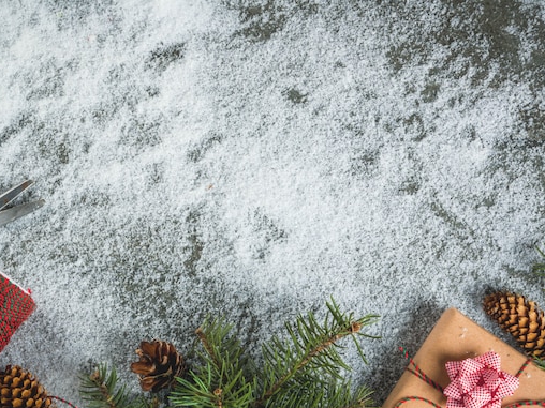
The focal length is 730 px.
How far from the camera would you say the scissor blade at (5, 217) is?
The z-distance from the camera to the scissor blade at (5, 217) is 50.9 cm.
What depth would a depth sensor at the camera report for the red and white ribbon?
Seen from the camera, the red and white ribbon lies at a depth of 46.2 cm.
